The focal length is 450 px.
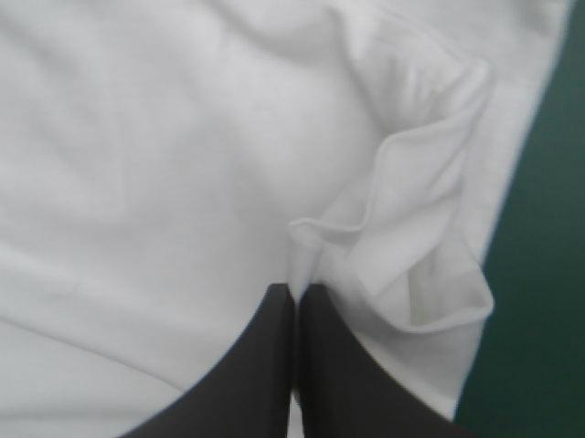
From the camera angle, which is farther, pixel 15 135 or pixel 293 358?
pixel 15 135

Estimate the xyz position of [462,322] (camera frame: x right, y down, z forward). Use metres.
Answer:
(0.062, 0.046, 0.166)

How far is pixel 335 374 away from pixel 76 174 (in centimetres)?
15.5

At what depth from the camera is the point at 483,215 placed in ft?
0.530

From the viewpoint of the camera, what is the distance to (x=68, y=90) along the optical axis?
180mm

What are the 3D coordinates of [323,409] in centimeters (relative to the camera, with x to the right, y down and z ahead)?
(0.5, 3.2, 6.8)

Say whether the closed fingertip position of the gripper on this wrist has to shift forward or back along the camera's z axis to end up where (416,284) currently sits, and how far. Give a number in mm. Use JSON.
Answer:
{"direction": "forward", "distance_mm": 40}

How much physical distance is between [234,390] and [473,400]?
0.480ft

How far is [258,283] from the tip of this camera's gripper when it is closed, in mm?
66

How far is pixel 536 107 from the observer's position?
149 millimetres

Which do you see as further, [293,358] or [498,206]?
[498,206]

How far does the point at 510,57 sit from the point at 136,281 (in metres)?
0.169

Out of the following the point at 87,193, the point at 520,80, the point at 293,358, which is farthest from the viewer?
the point at 87,193

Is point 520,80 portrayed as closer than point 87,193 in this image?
Yes

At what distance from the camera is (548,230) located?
15.8 centimetres

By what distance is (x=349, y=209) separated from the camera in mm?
161

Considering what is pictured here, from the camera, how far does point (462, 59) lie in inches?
5.76

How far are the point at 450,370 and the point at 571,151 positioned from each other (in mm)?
90

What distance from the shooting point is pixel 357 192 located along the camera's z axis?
0.163 metres

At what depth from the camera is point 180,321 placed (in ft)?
0.651

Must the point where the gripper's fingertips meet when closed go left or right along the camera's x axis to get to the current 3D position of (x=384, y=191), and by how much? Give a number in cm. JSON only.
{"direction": "right", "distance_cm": 3.0}

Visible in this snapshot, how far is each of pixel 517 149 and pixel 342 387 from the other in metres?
0.115

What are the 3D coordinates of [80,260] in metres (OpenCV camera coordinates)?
(-0.093, 0.028, 0.202)

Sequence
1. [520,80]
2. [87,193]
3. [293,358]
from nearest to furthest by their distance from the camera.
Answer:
[293,358], [520,80], [87,193]

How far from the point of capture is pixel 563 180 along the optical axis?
153 millimetres

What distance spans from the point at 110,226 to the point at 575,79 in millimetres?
182

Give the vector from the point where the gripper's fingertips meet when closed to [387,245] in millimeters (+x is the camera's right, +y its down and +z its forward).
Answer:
(31, -16, 29)
